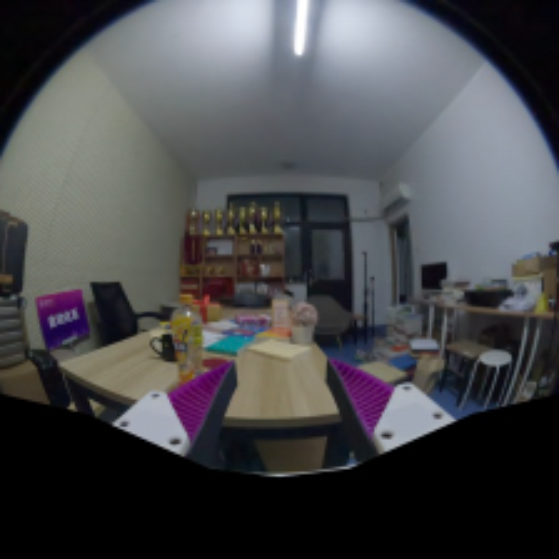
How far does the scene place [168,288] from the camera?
3125 millimetres

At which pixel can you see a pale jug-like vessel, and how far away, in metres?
(303, 320), 0.820 metres

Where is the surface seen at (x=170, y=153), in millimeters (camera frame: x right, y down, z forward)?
(-1729, -1988, 2722)

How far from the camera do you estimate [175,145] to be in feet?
8.480

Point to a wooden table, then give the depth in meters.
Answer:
(113, 368), 0.436 meters

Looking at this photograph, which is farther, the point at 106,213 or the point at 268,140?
the point at 268,140

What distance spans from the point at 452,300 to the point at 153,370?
2144 mm

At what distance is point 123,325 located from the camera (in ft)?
4.915

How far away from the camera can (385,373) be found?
3.505ft

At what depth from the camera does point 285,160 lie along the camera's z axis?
11.175ft

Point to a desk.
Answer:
[487,310]

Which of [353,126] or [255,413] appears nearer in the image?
[255,413]

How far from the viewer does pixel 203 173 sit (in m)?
3.632

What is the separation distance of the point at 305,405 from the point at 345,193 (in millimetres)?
4322

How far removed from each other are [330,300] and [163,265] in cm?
264.2

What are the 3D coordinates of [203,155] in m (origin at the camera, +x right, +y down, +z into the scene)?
(-1.258, -2.020, 3.028)

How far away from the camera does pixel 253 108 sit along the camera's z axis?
2023 mm

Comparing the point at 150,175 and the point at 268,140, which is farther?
the point at 268,140

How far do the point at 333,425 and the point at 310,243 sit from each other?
3.829m

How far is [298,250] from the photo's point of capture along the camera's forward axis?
158.25 inches

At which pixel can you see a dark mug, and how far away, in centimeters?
(163, 348), 57.8 centimeters

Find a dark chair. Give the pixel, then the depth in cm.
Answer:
(111, 310), 139.4 cm
